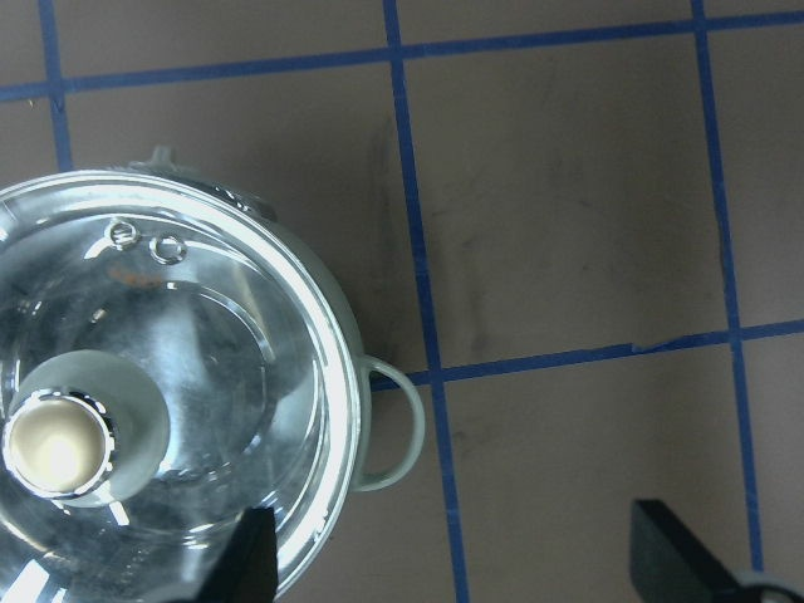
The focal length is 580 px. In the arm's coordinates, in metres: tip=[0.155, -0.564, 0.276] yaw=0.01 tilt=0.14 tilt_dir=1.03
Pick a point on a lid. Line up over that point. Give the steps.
Lid: pixel (214, 336)
Going straight down, the gripper lands at: (396, 390)
Error right in the picture ≈ -0.111 m
Error up in the picture ≈ 0.045 m
Picture right, in the arm's axes = (cos(yaw), sin(yaw)) = (cos(0.01), sin(0.01)) = (1.000, 0.010)
Picture up, in the arm's axes = (-sin(yaw), cos(yaw)) = (-0.010, 1.000)
Move = error right × picture right + error up × picture up = -0.111 × (1.000, 0.010) + 0.045 × (-0.010, 1.000) = (-0.111, 0.044) m
New position = tip + move = (0.155, -0.564) + (-0.111, 0.044) = (0.044, -0.520) m
Length of the move = √((-0.111)² + 0.044²) = 0.119 m
Lined up to begin with (within 0.02 m)? 0.119 ≥ 0.02, so no
